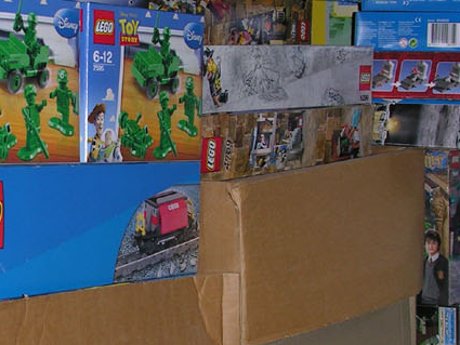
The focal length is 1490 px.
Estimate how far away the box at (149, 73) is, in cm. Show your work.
Opposite edges: (142, 8), (142, 162)
Actual size ≈ 14.5 cm
Size in the image = 162 - 8 = 154 px
Depth = focal length × actual size / size in the image = 1490 × 14.5 / 154 = 140.3 cm
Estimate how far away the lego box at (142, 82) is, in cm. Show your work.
Opposite edges: (142, 8), (142, 162)
Actual size ≈ 14.5 cm
Size in the image = 162 - 8 = 154 px
Depth = focal length × actual size / size in the image = 1490 × 14.5 / 154 = 140.3 cm
